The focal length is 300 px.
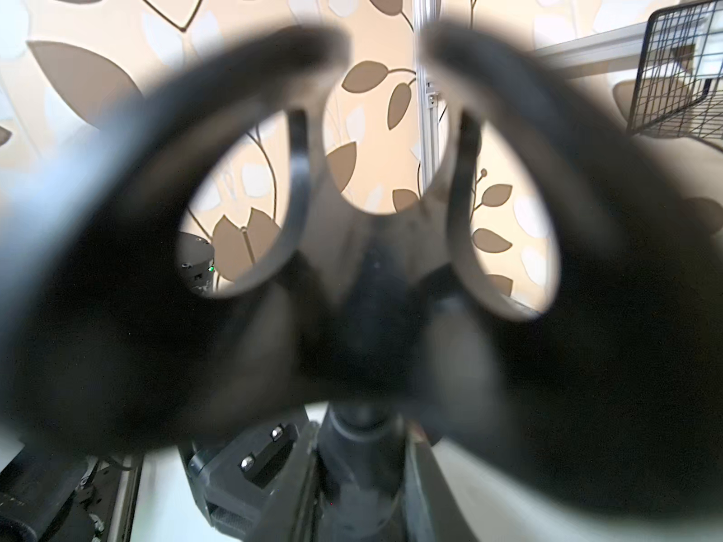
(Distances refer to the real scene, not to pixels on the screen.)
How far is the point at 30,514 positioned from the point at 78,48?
22.34 inches

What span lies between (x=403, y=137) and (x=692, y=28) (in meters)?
0.53

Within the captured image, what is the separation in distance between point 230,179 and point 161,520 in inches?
20.14

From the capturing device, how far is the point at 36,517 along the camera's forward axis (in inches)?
11.69

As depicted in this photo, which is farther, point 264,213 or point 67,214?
point 264,213

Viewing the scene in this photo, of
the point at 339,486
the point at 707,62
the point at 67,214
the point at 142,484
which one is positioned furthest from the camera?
the point at 142,484

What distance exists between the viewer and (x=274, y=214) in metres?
0.66

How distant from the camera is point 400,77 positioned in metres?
0.68

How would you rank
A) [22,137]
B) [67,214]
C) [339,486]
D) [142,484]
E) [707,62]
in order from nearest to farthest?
[67,214]
[339,486]
[707,62]
[142,484]
[22,137]

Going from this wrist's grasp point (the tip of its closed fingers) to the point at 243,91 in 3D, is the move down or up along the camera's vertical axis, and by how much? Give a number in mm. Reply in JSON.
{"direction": "up", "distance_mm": 73}

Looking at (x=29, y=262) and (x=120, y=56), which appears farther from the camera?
(x=120, y=56)

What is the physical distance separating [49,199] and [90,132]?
24.80 inches

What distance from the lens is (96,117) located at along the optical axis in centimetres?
47.8

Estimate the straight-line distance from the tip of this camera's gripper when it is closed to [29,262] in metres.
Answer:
0.09

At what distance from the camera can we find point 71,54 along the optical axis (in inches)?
17.49

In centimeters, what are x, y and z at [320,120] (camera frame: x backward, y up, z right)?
(-8.6, 4.0, -1.2)

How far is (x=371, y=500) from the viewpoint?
70 mm

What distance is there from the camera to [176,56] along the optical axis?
0.49 meters

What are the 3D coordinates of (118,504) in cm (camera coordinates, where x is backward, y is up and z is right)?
(-39.8, -28.8, -32.1)

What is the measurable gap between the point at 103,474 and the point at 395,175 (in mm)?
744

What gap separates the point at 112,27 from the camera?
452 mm

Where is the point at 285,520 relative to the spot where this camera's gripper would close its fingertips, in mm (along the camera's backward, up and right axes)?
(38, 5, -13)

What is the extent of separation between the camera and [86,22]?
1.441ft

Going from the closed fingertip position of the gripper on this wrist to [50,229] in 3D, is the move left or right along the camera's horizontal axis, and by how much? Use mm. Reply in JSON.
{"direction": "left", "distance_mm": 43}

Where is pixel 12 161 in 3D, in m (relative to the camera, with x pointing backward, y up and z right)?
(-0.454, 0.158, -0.540)

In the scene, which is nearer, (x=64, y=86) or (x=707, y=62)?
(x=707, y=62)

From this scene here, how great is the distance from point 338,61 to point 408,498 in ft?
0.30
